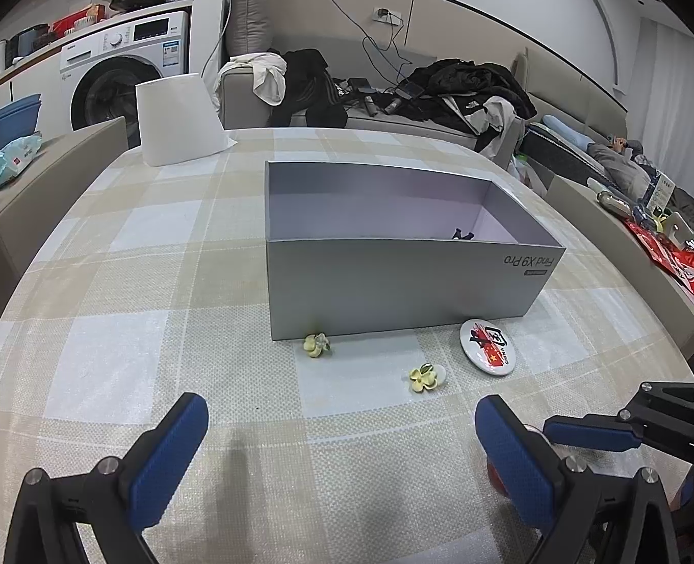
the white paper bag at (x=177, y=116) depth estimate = 31.3 cm
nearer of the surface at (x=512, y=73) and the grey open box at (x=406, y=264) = The grey open box at (x=406, y=264)
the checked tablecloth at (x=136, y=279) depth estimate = 18.2 cm
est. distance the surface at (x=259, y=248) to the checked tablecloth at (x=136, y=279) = 9.4 cm
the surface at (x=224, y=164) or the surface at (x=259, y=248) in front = The surface at (x=259, y=248)
